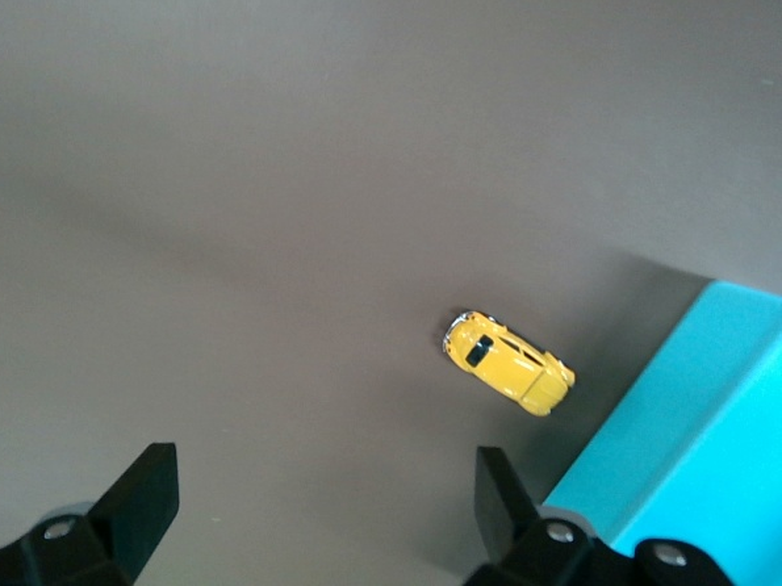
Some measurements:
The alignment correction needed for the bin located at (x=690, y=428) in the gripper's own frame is 216 mm right and 56 mm down.
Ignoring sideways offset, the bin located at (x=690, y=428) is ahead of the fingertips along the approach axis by 144 mm.
